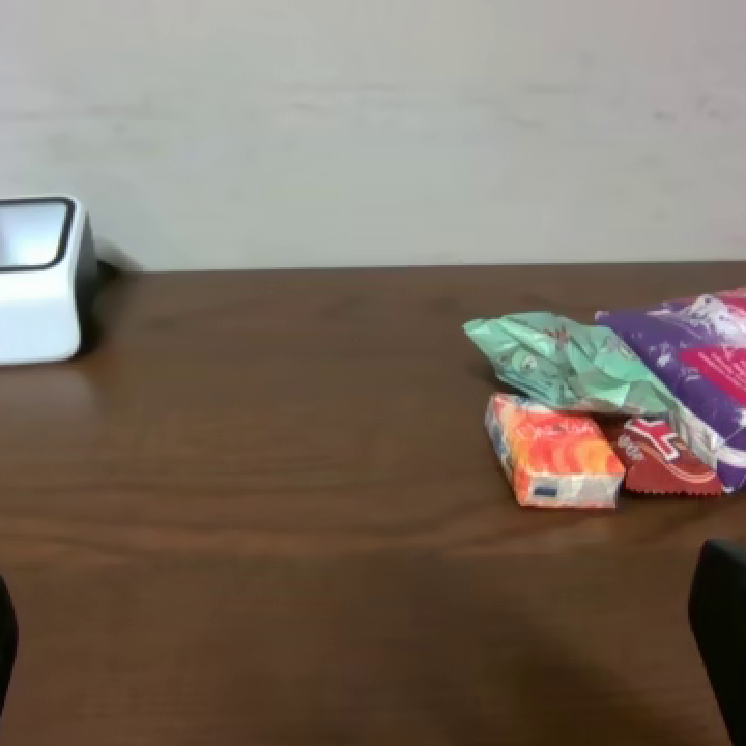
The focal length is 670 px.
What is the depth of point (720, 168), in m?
0.574
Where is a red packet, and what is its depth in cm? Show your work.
Location: (666, 473)
Edges: (669, 427), (669, 494)
Apparent span = 494 - 427 = 67 px
Actual span: about 3.4 cm
Distance from the camera = focal length * actual span / apparent span = 670 * 3.4 / 67 = 34.0 cm
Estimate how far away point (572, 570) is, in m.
0.312
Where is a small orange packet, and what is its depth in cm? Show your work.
Location: (560, 463)
Edges: (497, 449), (615, 454)
Apparent span = sqrt((615 - 497)^2 + (454 - 449)^2) = 118 px
Actual span: about 5.9 cm
Distance from the camera = focal length * actual span / apparent span = 670 * 5.9 / 118 = 33.5 cm
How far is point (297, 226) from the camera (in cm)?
59.3
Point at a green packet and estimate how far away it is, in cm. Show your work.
Location: (560, 359)
Edges: (471, 339), (668, 390)
Apparent span = sqrt((668 - 471)^2 + (390 - 339)^2) = 203 px
Actual span: about 11.0 cm
Distance from the camera = focal length * actual span / apparent span = 670 * 11.0 / 203 = 36.3 cm
